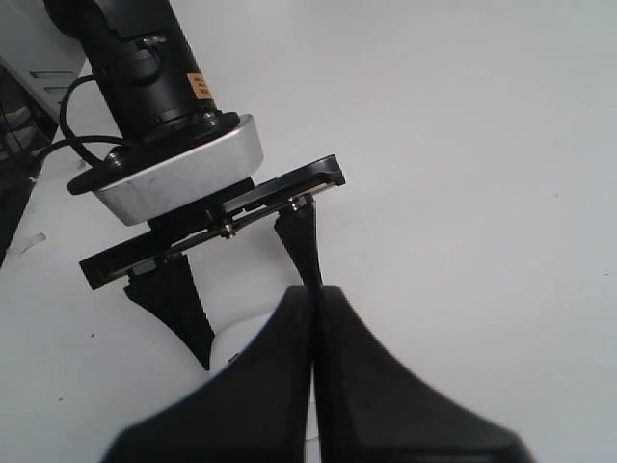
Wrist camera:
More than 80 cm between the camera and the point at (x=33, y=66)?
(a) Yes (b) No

a

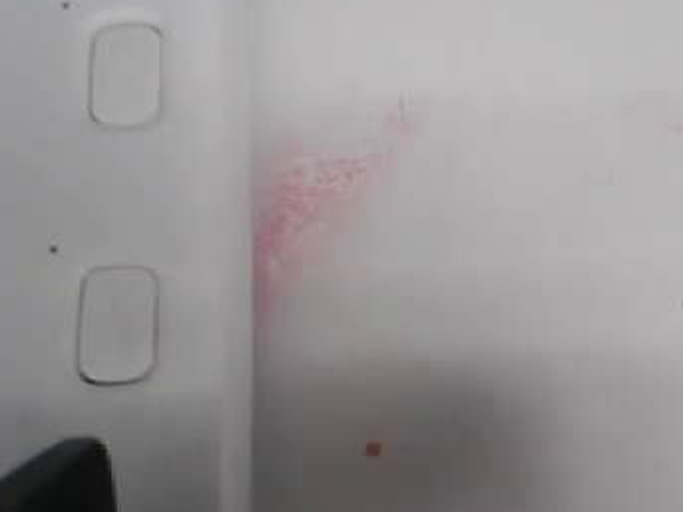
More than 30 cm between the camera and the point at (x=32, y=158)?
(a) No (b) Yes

a

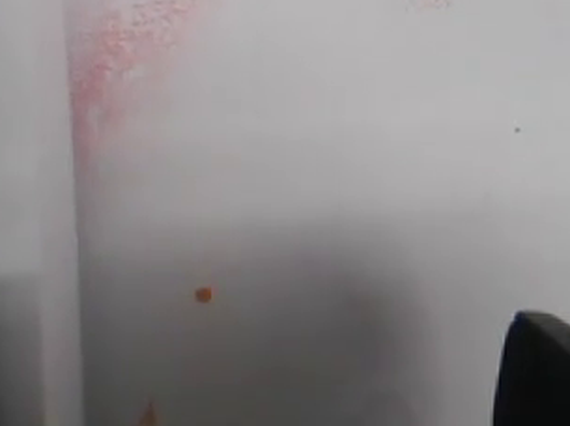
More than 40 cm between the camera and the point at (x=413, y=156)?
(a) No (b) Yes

a

